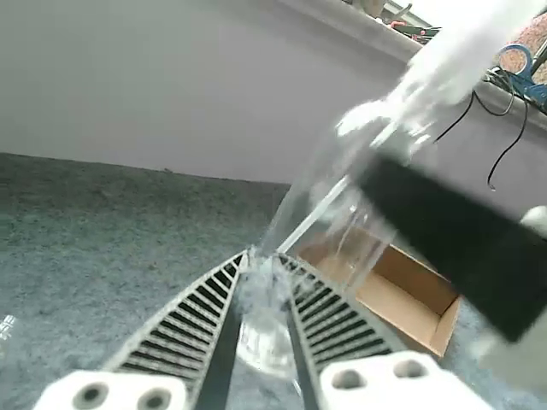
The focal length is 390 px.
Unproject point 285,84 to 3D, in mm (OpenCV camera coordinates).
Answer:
(15, -156, 503)

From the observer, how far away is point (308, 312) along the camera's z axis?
104 mm

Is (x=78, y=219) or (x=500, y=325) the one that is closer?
(x=500, y=325)

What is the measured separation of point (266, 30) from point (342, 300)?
415 mm

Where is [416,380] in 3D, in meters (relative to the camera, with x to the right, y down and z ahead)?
(0.028, 0.035, 0.077)

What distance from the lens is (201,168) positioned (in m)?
0.523

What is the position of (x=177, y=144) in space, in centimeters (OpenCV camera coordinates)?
(-12.1, -7.6, 48.7)

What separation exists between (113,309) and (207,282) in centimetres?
19.6

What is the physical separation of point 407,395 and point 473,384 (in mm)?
357

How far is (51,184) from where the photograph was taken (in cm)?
38.4

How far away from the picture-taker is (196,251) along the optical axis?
379 mm

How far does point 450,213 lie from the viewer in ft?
0.318

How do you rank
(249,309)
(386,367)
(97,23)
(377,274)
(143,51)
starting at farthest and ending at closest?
1. (377,274)
2. (143,51)
3. (97,23)
4. (249,309)
5. (386,367)

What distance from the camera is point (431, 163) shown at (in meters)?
0.710

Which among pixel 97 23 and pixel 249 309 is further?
pixel 97 23

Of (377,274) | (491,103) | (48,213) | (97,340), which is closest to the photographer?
(97,340)

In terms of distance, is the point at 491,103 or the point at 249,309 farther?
the point at 491,103

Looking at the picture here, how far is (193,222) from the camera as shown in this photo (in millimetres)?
422

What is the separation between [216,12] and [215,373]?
1.349 feet

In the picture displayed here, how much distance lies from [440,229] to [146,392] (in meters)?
0.077

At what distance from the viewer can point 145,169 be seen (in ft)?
1.583

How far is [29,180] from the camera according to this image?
37.5cm
